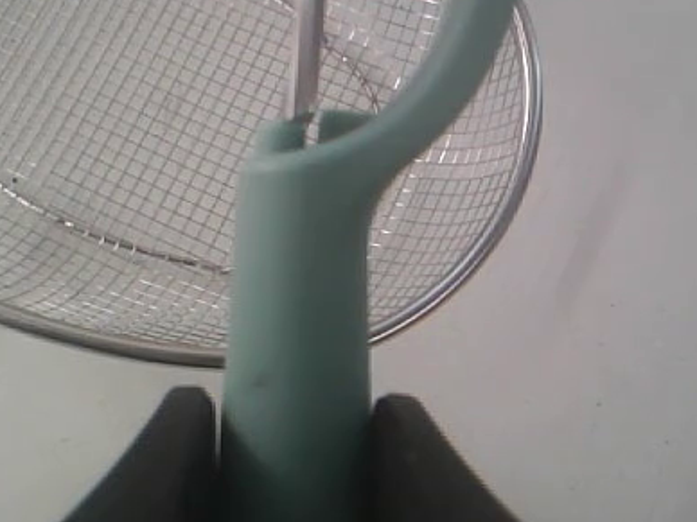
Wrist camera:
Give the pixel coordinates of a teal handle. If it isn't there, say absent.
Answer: [295, 300]
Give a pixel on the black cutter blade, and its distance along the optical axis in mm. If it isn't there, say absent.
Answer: absent
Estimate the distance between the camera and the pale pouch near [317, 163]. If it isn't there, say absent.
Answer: absent
